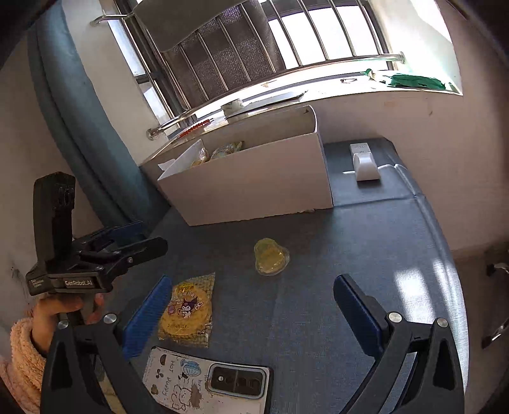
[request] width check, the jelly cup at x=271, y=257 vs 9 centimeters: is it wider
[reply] Nope
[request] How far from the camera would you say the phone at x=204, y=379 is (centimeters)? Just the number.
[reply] 14.8
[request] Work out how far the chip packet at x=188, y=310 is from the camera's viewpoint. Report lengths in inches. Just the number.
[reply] 8.5
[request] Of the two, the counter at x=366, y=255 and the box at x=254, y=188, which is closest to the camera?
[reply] counter
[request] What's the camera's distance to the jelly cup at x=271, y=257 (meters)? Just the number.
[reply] 0.240
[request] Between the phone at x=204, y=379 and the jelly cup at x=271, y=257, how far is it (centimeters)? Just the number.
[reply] 16.6
